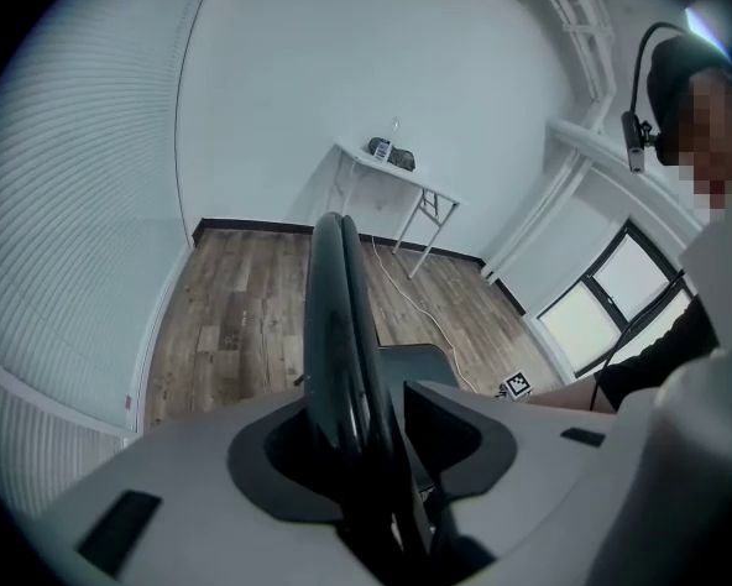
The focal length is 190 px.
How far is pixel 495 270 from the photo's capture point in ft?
7.210

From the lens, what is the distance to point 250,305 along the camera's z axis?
2.968ft

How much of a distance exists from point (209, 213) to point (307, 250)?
2.635 feet

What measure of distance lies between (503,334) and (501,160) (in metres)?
1.725

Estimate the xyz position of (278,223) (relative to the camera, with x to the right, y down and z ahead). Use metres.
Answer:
(-0.683, -0.548, 1.339)

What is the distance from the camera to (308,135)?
0.947 meters

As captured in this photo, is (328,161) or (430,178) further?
(430,178)

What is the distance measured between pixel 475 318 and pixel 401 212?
3.911 ft

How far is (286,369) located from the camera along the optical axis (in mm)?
774

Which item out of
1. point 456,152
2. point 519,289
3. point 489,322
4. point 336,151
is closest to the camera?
point 336,151

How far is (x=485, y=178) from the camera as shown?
148.4 cm

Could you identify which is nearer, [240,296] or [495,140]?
[240,296]

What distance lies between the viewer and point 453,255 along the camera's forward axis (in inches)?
88.37

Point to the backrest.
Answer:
(336,301)

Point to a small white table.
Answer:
(409, 178)

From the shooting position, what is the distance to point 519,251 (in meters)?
1.867

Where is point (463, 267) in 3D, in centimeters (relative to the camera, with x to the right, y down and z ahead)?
(123.6, -32.5, 220.7)

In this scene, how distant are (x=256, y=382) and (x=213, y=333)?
0.325m

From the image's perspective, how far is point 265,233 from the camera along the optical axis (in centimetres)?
133.5
